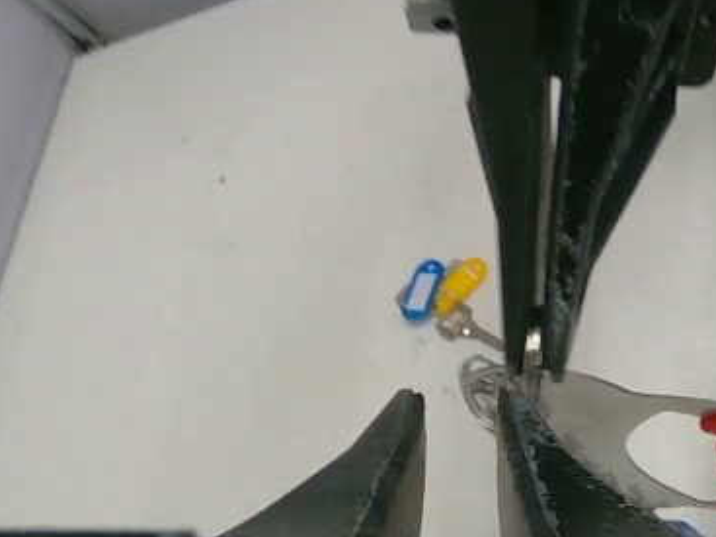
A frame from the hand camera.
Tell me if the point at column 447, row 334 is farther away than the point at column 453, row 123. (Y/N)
N
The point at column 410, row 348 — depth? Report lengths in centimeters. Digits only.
50.7
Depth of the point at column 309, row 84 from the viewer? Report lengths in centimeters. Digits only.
68.0
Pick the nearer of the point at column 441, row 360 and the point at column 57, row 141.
point at column 441, row 360
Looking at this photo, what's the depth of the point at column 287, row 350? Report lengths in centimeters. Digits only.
56.2
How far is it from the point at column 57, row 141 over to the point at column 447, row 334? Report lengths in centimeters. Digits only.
54.1
